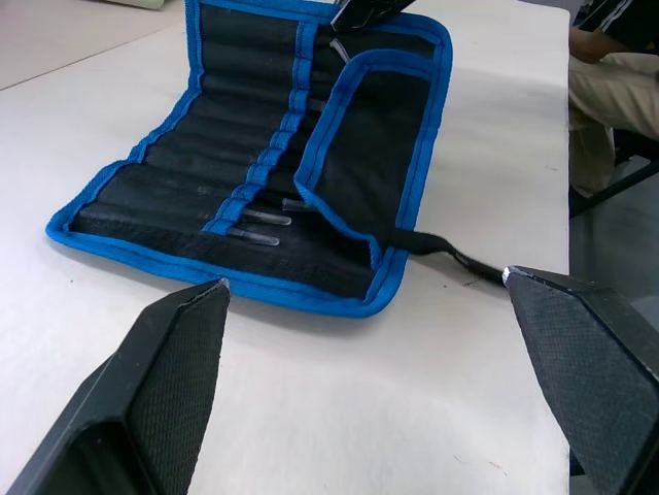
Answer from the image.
[request] depth of pixel (x=113, y=64)
(A) 31 cm
(B) 44 cm
[reply] (A)
[request] need distance pixel (x=348, y=377) to pixel (x=113, y=64)
(A) 30 cm
(B) 48 cm
[reply] (A)
[request] Ranking pixel (x=578, y=446) and pixel (x=374, y=347) by distance from the camera, which comes out farther?
(A) pixel (x=578, y=446)
(B) pixel (x=374, y=347)
[reply] (B)
[request] Straight-line distance, pixel (x=342, y=171) to pixel (x=374, y=347)?
(A) 18 cm
(B) 4 cm
(C) 2 cm
(D) 9 cm
[reply] (D)
[request] What is the distance between the camera and pixel (x=188, y=167)?
(A) 35 cm
(B) 22 cm
[reply] (B)
[request] Depth estimate for pixel (x=342, y=171), please.
(A) 12 cm
(B) 34 cm
(C) 7 cm
(D) 20 cm
[reply] (D)
